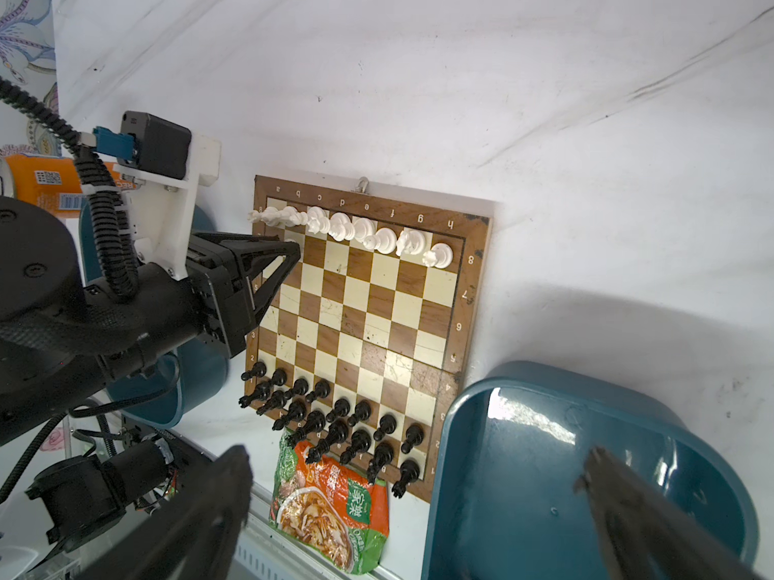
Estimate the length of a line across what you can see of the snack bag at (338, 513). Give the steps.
Physical span ≈ 13.5 cm
Edges: (275, 480), (385, 538)
Apparent span = sqrt((385 - 275)^2 + (538 - 480)^2) = 124 px
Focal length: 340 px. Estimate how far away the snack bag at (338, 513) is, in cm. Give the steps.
Distance from the camera = focal length * physical span / apparent span = 340 * 13.5 / 124 = 37.0 cm
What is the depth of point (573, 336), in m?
0.250
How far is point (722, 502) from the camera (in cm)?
18.4
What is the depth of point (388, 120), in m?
0.290
